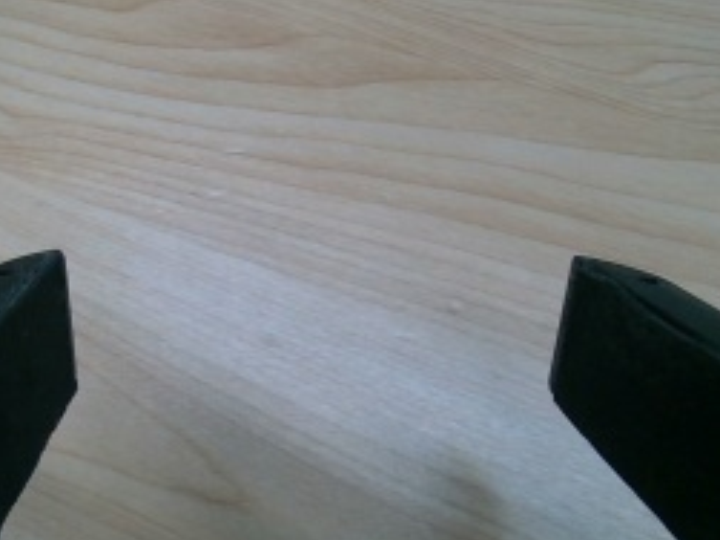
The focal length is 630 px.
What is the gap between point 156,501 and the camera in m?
0.115

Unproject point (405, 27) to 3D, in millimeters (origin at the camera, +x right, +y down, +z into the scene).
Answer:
(14, -76, 198)

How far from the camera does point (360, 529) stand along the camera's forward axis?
0.117 m

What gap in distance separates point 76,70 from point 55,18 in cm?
2.8

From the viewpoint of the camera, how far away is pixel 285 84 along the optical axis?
181mm

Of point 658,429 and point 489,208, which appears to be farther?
point 489,208

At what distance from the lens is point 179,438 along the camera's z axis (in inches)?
4.80

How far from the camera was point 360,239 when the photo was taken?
0.152m

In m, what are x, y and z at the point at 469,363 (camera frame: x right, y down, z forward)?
(0.022, 0.020, 0.137)

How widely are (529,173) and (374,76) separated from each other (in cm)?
5.3

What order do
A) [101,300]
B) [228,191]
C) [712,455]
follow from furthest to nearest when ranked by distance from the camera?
[228,191] → [101,300] → [712,455]

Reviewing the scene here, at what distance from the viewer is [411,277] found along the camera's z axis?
148 millimetres

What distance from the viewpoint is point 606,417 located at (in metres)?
0.090

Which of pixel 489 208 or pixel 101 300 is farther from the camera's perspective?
pixel 489 208

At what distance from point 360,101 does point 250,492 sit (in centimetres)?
11.1

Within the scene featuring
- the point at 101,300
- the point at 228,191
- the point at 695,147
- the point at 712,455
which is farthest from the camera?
the point at 695,147

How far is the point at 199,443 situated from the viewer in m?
0.122

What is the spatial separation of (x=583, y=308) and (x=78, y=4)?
187 millimetres

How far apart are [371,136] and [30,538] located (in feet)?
0.409

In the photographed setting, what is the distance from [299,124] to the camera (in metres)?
0.172

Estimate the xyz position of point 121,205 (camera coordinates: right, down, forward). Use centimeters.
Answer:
(-6.1, -1.7, 15.2)

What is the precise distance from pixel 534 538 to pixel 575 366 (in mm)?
42
